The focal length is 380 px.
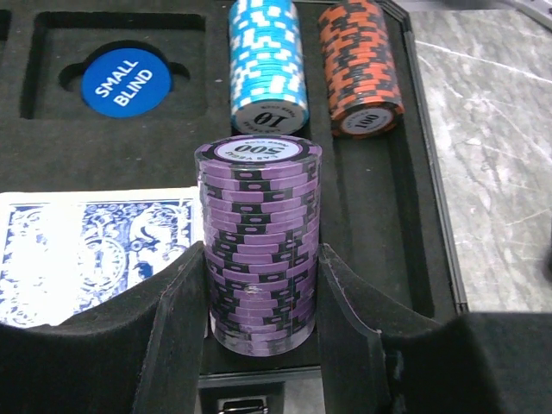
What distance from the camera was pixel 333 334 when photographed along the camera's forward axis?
0.100m

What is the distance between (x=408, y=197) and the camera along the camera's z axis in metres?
0.200

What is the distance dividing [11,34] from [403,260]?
24.0cm

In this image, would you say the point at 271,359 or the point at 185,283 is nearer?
the point at 185,283

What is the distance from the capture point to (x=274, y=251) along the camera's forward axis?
0.375ft

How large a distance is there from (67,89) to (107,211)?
0.091 m

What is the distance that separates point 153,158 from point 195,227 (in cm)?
4.2

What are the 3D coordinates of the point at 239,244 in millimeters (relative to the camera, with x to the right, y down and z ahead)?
(-11, 11, 114)

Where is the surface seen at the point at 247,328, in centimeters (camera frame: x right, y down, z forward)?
(-0.9, 4.0, 12.5)

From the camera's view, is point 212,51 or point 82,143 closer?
point 82,143

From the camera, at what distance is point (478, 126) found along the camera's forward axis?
0.268 metres

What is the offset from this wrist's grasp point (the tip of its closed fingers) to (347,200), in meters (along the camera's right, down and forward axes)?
(0.045, -0.022, 0.060)

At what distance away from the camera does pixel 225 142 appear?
126mm

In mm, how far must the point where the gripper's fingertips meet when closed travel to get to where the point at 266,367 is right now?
51

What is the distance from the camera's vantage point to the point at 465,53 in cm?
28.6

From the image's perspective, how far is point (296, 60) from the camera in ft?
0.623

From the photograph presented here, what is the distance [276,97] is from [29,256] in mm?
128

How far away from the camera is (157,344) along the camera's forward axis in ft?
0.268

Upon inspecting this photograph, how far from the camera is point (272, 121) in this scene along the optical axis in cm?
19.6

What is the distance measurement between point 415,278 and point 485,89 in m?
0.175

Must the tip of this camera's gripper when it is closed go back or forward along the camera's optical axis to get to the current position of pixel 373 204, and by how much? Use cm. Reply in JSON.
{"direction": "forward", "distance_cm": 6.0}

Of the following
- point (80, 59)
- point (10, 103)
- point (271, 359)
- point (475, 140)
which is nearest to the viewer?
point (271, 359)

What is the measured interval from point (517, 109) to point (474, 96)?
3.3 centimetres

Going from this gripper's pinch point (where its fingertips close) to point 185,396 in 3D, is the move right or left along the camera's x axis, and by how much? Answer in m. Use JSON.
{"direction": "left", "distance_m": 0.021}

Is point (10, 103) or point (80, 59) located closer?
point (10, 103)

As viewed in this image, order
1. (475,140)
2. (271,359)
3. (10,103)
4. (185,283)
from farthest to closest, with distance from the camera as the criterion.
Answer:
(475,140)
(10,103)
(271,359)
(185,283)

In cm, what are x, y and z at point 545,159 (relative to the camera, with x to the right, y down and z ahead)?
(19.3, -3.4, 26.5)
